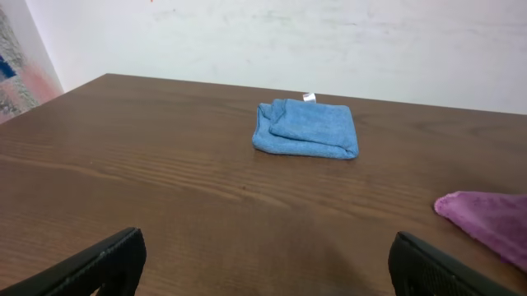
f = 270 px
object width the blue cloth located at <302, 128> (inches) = 6.1
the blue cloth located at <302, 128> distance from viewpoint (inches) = 16.4
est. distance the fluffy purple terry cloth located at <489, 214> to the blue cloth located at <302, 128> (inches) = 10.0
